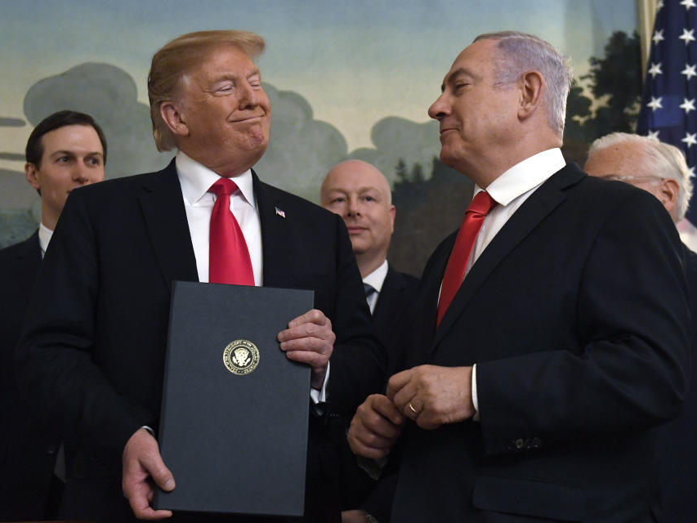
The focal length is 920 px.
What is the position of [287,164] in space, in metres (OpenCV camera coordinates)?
(-0.42, -0.67, 6.38)

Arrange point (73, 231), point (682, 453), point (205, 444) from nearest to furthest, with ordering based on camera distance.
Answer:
point (205, 444) < point (73, 231) < point (682, 453)

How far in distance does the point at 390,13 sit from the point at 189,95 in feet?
13.3

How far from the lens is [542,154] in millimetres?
2567

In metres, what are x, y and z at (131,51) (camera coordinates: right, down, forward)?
(-1.48, -1.43, 6.27)

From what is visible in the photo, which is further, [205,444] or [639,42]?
[639,42]

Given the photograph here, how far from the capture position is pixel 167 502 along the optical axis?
2.17 metres

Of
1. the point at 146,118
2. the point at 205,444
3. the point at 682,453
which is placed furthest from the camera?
the point at 146,118

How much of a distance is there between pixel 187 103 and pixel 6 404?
1.63 m

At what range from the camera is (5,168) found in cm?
590

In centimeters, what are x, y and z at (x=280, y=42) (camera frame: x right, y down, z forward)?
(-48, -155, 651)

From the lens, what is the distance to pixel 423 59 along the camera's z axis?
261 inches

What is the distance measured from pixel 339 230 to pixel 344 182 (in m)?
2.35

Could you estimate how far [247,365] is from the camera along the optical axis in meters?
2.28

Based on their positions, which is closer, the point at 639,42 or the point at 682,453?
the point at 682,453

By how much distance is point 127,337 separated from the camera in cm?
255

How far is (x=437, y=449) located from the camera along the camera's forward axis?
90.8 inches

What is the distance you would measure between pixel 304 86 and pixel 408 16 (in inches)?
36.6

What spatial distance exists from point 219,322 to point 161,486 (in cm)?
41

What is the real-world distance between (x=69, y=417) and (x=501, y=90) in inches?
57.8

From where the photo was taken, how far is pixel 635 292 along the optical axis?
6.92 ft

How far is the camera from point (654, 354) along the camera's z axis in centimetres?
205
